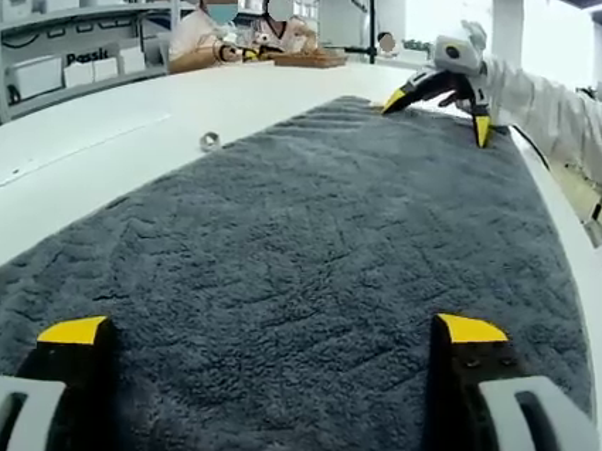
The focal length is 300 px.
> i need the depth for the spot at (x=136, y=368)
Report lengths in inches. Tell me briefly.
Approximately 3.8 inches.
> Please give distance of the spot at (x=224, y=216) from the spot at (x=393, y=373). Report lengths in inches. Tell me briefly.
About 5.4 inches.
> For this image, determine the depth of the spot at (x=391, y=358). Report lengths in inches. Tell me briefly.
Maybe 4.3 inches.
> I'd like the distance from the camera to the spot at (x=391, y=363). Report lengths in inches. Tell me briefly.
Depth: 4.2 inches.
